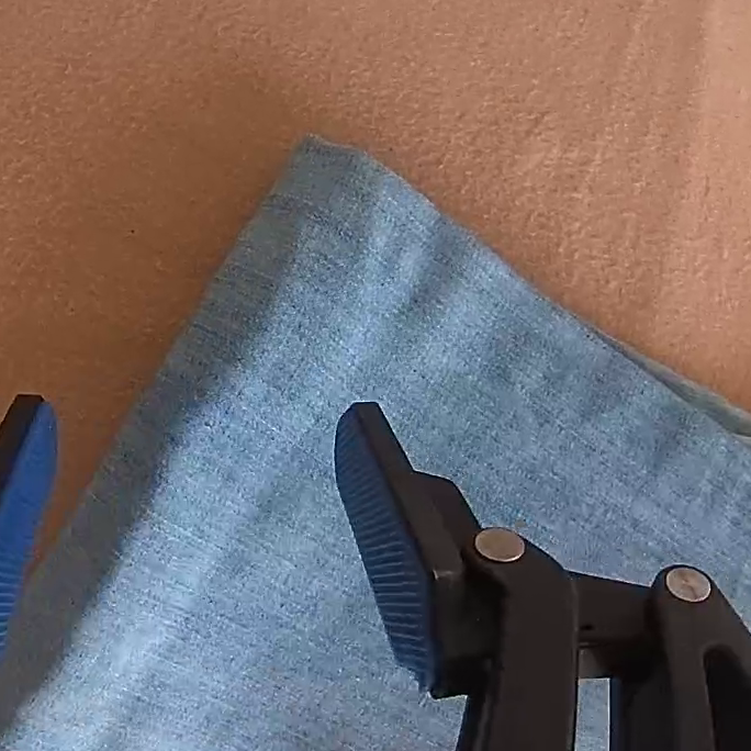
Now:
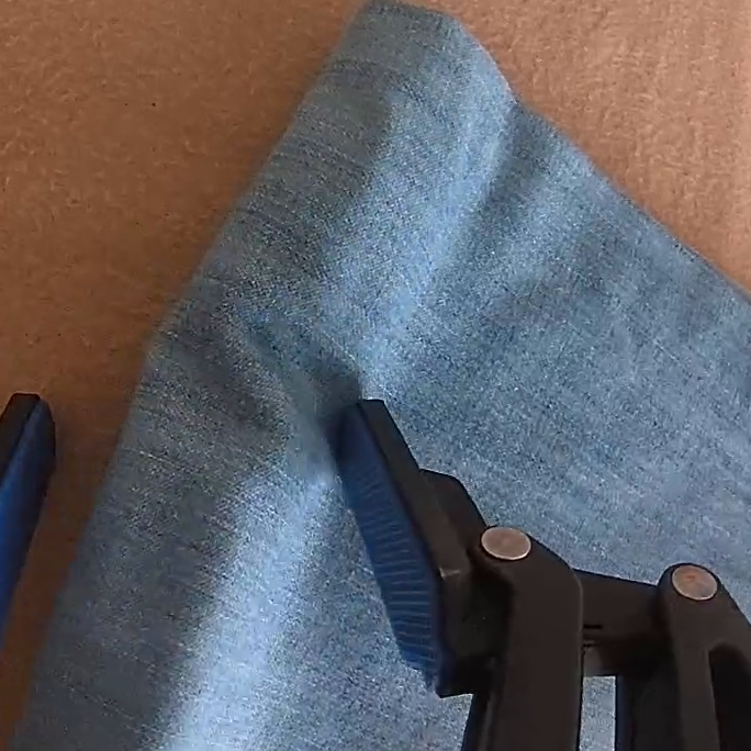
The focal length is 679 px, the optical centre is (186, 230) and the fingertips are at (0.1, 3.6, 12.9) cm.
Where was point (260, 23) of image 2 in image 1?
[220, 159]
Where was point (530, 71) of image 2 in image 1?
[459, 184]
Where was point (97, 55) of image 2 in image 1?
[89, 190]
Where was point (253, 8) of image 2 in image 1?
[214, 146]
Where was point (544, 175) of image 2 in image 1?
[461, 279]
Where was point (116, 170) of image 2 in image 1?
[104, 285]
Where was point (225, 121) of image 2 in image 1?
[188, 245]
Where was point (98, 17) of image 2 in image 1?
[90, 157]
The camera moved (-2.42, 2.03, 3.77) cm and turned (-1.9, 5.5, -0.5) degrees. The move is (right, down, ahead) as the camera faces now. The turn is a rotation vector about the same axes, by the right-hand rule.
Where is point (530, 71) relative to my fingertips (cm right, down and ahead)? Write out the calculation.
Match in image 1: (459, 184)
Lens distortion: too large to triangulate
Estimated depth ≈ 14.3 cm
Right of the camera ≈ 8.2 cm
Down from the camera ≈ -3.8 cm
From the fingertips = (right, down, depth) - fingertips = (8.2, -3.8, 14.3) - (0.1, 3.6, 12.9) = (8.1, -7.4, 1.4) cm
Between the fingers? no
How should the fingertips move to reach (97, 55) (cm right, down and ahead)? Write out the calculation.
Match in image 1: (89, 190)
Lens distortion: small
With the camera's turn undone = (89, 190) rotated by (1.9, -5.5, 0.5) degrees = (21, 165)
Parallax in y = 165 - 55 = 110 px
Pixels from centre = 165 - 230 = -65 px
Depth = (focal length * move down - pixels from centre * move ahead) / parallax = (679 * 2.03 - (-65) * 3.77) / 110 = (1378.37 - (-245.05)) / 110 = 1623.42 / 110 = 14.8 cm
Right of the camera = (x - centre x) * depth / focal length = (97 - 186) * 14.8 / 679 = -1.9 cm
Down from the camera = (y - centre y) * depth / focal length = (55 - 230) * 14.8 / 679 = -3.8 cm
From the fingertips = (right, down, depth) - fingertips = (-1.9, -3.8, 14.8) - (0.1, 3.6, 12.9) = (-2.0, -7.4, 1.9) cm
Between the fingers? no
